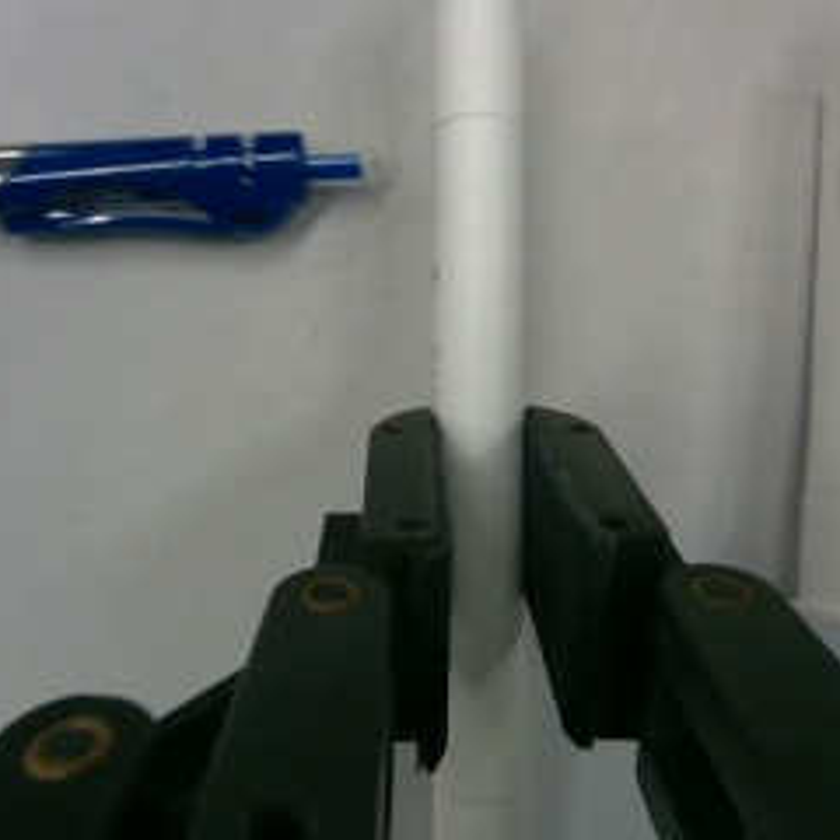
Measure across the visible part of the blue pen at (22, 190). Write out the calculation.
Actual span ≈ 1.4 cm
Edge pixels: (22, 145), (22, 232)
Span in the image = 232 − 145 = 87 px
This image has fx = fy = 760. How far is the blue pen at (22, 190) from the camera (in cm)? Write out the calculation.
Distance from the camera = focal length × actual span / span in the image = 760 × 1.4 / 87 = 12.2 cm
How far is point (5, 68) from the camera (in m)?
0.14
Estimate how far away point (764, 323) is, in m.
0.13
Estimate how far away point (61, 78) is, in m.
0.14
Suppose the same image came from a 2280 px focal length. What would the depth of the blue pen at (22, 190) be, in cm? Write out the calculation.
Distance from the camera = focal length × actual span / span in the image = 2280 × 1.4 / 87 = 36.7 cm
